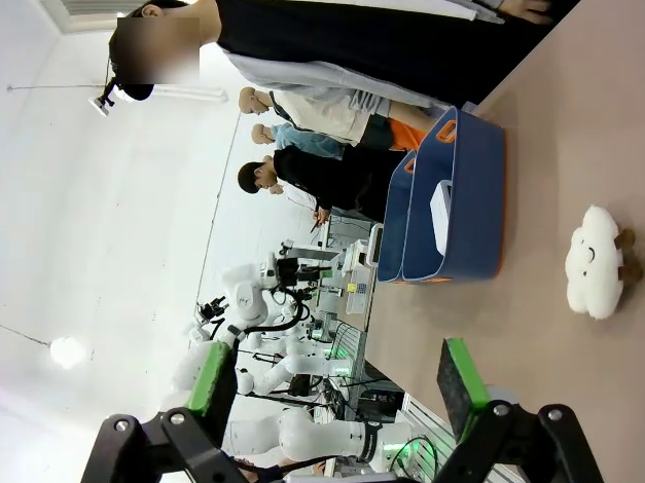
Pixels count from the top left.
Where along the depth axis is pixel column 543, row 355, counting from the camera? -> That's 0.37 metres.
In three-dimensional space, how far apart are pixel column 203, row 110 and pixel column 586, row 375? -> I'd say 5.46 metres.
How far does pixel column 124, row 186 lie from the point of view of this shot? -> Approximately 4.41 metres.
